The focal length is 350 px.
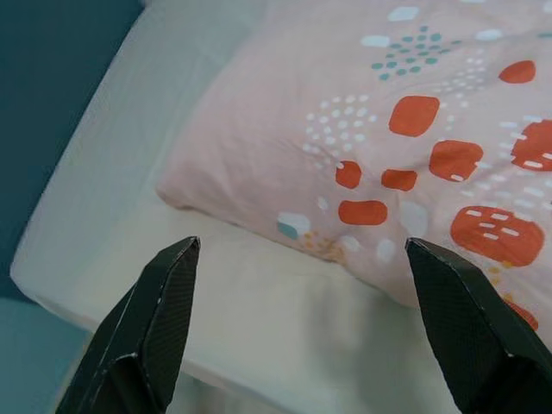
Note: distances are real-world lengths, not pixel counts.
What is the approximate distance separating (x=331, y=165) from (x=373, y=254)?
0.084m

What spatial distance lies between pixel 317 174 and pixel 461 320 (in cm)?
23.5

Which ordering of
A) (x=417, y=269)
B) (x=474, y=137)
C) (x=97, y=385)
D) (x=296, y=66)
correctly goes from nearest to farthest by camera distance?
(x=97, y=385), (x=417, y=269), (x=474, y=137), (x=296, y=66)

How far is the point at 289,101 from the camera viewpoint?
34.1 cm

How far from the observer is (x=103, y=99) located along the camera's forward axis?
0.989m

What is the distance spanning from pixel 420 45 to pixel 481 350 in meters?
0.310

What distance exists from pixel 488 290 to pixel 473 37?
29.7cm

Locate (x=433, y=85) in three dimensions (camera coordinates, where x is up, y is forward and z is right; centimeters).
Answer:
(9.4, 27.8, 12.6)

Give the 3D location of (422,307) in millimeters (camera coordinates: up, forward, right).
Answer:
(-32, 106, 44)

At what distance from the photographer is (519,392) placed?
6.8cm

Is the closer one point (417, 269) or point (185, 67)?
point (417, 269)

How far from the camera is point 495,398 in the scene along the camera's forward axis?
0.072 meters

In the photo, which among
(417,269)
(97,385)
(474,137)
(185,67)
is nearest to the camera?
(97,385)

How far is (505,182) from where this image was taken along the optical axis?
21.9 centimetres

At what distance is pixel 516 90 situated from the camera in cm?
24.1

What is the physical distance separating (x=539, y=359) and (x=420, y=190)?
0.199 m

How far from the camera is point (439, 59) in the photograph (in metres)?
0.294

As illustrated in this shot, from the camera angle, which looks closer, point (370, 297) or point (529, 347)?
point (529, 347)

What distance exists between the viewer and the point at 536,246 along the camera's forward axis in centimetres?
20.2

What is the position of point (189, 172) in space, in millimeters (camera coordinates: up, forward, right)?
(38, 429, -106)

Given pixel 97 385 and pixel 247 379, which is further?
pixel 247 379

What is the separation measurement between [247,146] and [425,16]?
0.703 feet

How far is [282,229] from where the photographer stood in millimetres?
364
